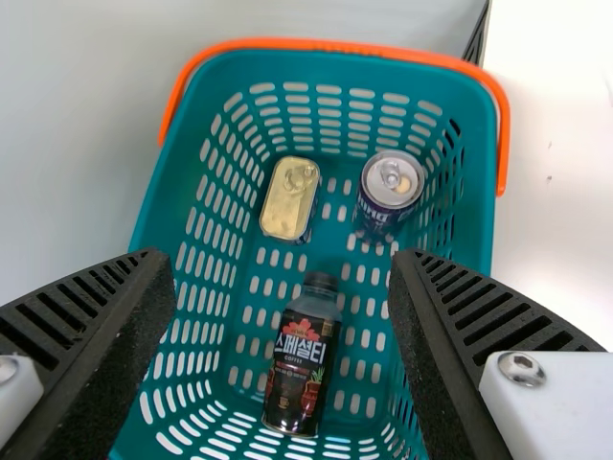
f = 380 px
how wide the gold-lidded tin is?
About 59 millimeters, judging by the image.
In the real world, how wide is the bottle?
Just about 62 millimeters.
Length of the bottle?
I make the bottle about 162 millimeters.
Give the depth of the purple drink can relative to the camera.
Roughly 331 millimeters from the viewpoint.
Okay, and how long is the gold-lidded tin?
Looks like 102 millimeters.
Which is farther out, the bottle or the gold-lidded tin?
Probably the gold-lidded tin.
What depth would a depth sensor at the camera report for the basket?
Roughly 406 millimeters from the viewpoint.
